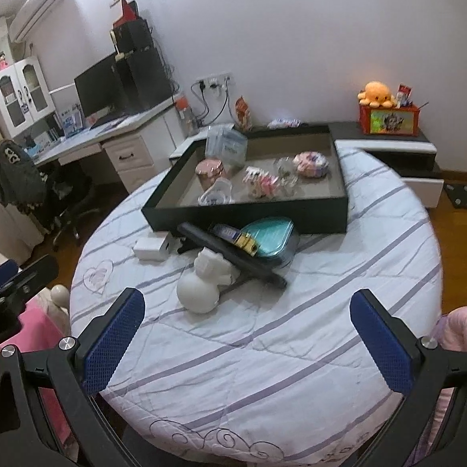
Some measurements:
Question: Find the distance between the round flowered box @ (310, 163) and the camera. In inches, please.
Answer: 14.7 in.

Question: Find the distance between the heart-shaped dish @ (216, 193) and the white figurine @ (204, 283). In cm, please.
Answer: 14.1 cm.

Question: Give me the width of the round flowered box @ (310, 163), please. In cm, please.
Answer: 5.5 cm.

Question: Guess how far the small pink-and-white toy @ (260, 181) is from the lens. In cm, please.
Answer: 35.5 cm.

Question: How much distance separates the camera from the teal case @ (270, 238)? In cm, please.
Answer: 26.9 cm.

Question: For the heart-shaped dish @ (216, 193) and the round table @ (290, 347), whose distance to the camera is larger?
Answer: The heart-shaped dish.

